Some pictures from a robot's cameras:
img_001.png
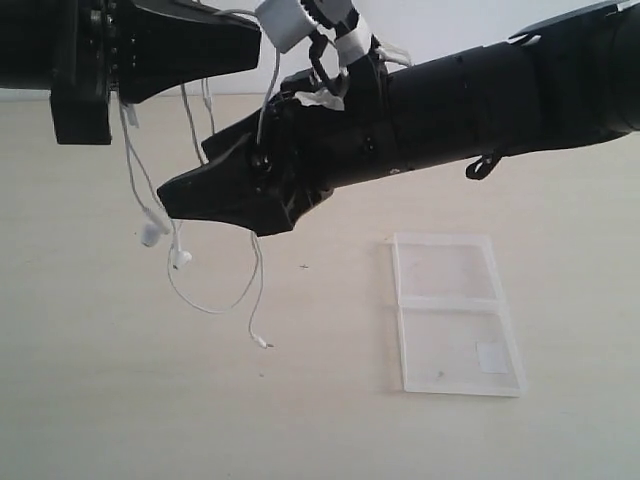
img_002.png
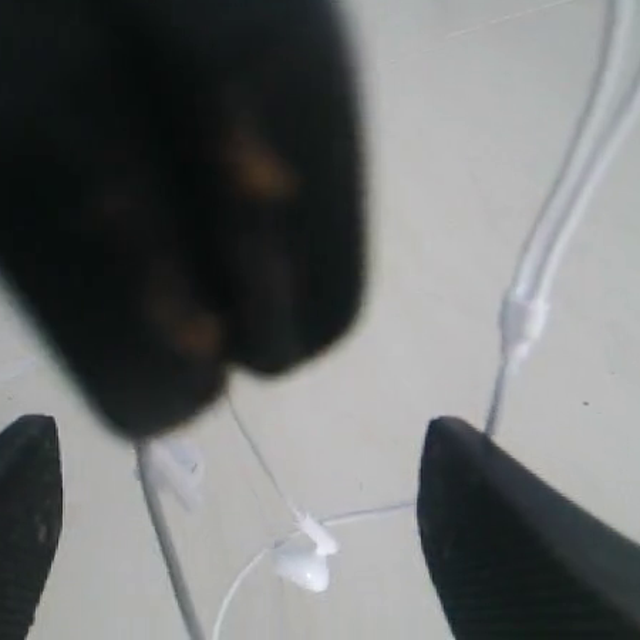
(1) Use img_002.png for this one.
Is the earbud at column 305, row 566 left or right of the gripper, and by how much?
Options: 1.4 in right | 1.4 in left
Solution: 1.4 in right
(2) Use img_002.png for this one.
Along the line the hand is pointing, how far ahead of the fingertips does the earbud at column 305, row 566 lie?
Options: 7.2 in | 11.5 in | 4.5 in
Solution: 7.2 in
